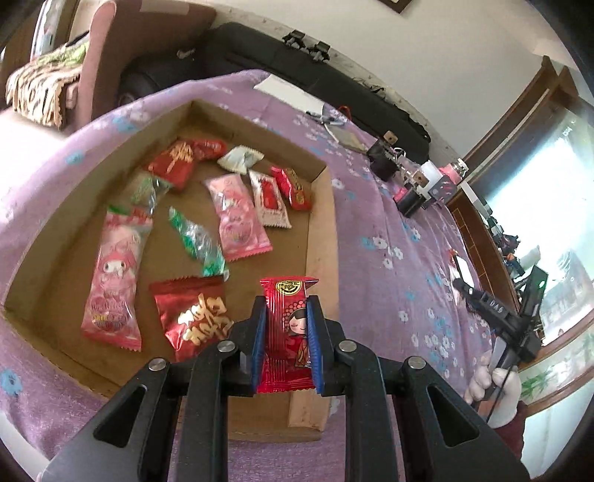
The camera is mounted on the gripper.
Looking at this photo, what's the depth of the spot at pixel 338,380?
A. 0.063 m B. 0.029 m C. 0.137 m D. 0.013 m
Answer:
A
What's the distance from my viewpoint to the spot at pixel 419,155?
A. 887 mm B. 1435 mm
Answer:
B
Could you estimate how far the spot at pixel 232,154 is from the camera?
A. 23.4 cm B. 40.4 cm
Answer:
A
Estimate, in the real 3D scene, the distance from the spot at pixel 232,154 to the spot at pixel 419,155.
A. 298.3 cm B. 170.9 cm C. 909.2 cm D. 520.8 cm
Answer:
B
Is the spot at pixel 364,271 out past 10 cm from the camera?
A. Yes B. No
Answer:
A
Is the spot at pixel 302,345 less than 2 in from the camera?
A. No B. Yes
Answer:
A
